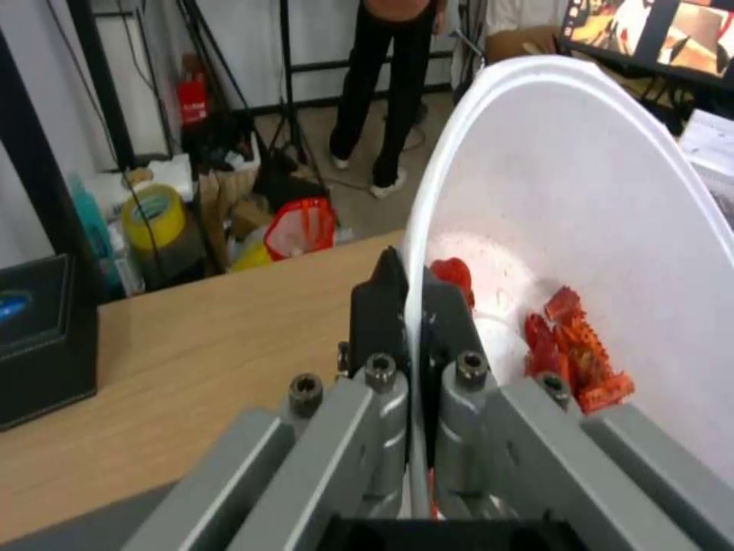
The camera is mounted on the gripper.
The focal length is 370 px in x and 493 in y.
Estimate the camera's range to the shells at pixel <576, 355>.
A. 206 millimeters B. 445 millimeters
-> A
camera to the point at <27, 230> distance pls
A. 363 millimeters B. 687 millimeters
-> B
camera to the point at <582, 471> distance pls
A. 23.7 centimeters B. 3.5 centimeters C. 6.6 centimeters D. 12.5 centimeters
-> C
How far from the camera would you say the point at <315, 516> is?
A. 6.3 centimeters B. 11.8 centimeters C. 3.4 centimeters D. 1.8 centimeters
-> A
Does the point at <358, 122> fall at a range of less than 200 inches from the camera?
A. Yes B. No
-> A
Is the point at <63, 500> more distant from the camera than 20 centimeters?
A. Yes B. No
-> A
